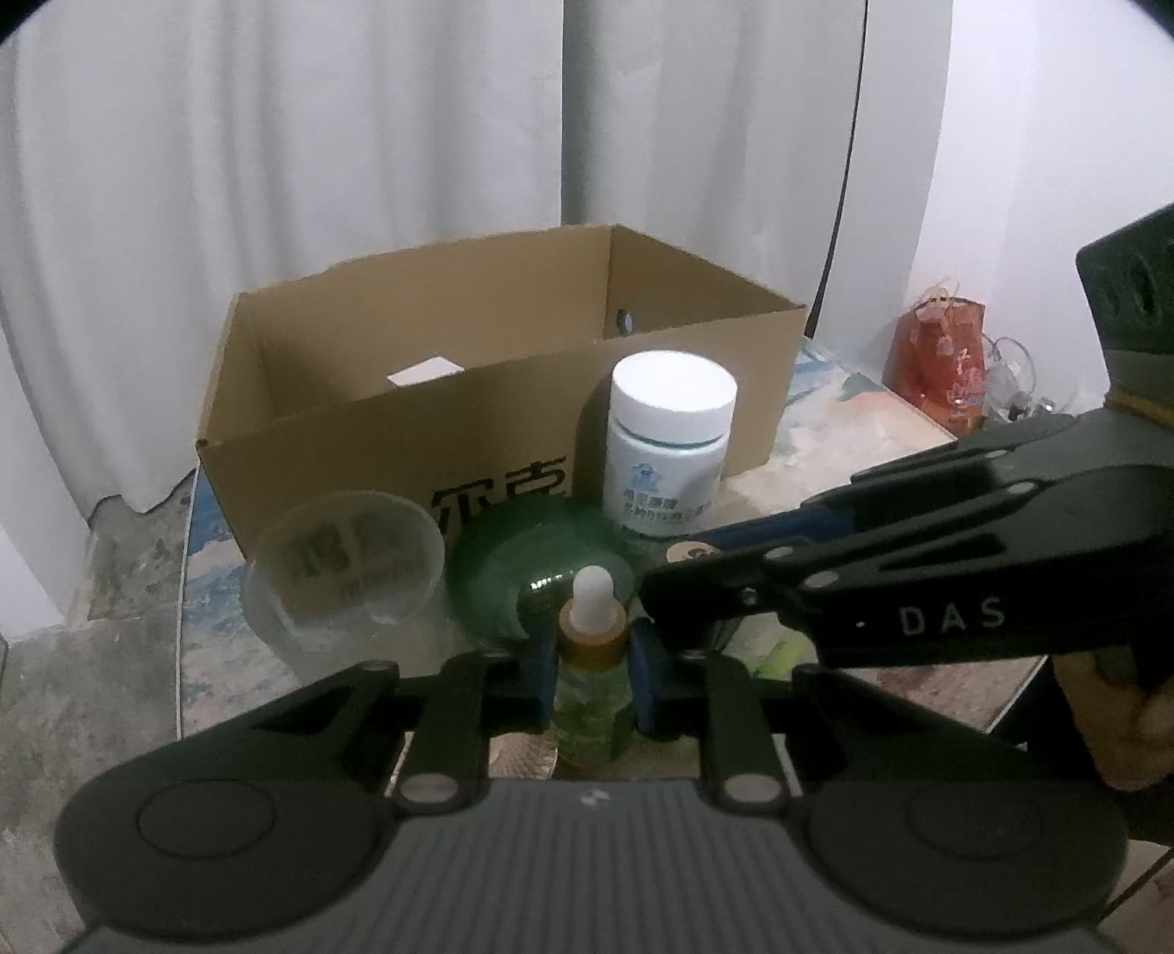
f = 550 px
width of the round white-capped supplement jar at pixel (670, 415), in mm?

51 millimetres

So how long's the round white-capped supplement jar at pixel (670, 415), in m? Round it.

0.08 metres

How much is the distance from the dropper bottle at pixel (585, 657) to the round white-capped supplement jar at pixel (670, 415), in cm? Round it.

10 centimetres

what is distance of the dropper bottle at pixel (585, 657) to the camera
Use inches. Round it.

6 inches

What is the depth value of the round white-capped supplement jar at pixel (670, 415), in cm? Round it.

21 centimetres

